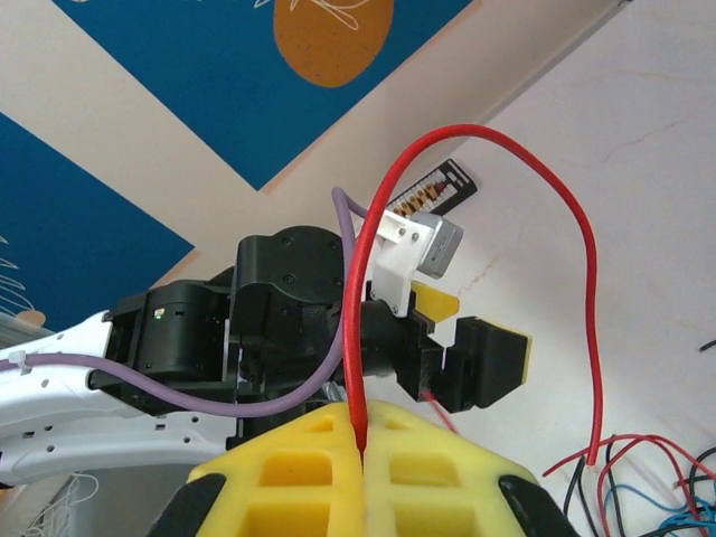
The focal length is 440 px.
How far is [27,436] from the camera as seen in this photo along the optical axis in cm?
35.5

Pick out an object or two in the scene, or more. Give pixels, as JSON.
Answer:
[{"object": "red cable", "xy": [573, 204]}]

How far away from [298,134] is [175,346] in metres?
0.415

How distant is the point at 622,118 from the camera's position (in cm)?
53.4

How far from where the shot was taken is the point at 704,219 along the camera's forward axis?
42.9 centimetres

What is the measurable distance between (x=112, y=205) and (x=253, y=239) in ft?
1.318

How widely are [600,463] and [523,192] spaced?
31.8 centimetres

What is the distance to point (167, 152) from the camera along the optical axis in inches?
21.29

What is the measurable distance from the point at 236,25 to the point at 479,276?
15.80 inches

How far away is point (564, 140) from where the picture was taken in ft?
1.842

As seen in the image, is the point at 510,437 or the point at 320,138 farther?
the point at 320,138

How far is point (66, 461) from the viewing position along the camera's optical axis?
1.204 feet

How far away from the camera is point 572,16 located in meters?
0.676

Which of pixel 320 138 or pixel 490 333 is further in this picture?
pixel 320 138

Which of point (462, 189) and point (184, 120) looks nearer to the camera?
point (184, 120)

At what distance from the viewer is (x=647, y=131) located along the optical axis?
50.8 cm

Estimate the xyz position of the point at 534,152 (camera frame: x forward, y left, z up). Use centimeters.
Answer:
(57.5, -23.4, 15.2)

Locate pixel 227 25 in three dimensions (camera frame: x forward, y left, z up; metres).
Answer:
(0.487, 0.143, 0.272)
